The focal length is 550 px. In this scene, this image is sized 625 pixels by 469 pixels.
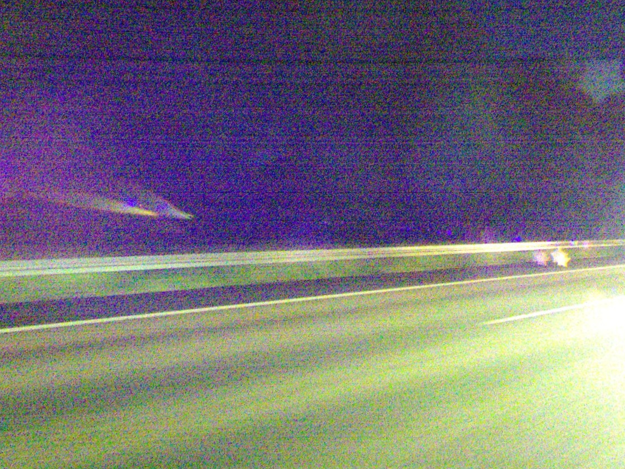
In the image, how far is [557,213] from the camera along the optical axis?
188 feet

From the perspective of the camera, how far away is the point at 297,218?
25093 millimetres

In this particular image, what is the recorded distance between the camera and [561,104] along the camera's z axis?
99.6 ft

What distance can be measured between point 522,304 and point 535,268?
847cm

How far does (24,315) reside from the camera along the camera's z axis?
30.4ft

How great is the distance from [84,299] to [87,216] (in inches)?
335

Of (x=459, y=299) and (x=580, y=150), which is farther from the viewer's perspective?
(x=580, y=150)

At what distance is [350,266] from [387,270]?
1238 mm

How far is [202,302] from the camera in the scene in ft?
34.1

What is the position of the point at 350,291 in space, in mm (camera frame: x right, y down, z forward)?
(840, 1175, 11879)

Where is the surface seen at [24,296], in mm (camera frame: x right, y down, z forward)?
(-5542, 1138, 11287)

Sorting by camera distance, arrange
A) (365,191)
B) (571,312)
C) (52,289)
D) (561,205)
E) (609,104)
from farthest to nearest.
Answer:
(561,205) > (609,104) > (365,191) > (52,289) > (571,312)

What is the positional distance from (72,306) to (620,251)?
25.2 m

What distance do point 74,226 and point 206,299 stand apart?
28.7 feet

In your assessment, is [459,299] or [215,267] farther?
[215,267]

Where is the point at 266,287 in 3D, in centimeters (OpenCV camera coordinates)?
(-104, 118, 1306)

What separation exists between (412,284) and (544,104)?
2120 cm

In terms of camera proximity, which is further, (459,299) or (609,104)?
(609,104)

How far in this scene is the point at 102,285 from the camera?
12.1 metres

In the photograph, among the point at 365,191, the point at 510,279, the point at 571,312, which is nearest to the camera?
the point at 571,312

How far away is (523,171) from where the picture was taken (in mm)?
33506

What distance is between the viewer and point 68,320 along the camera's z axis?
349 inches

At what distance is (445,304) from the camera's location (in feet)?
32.4
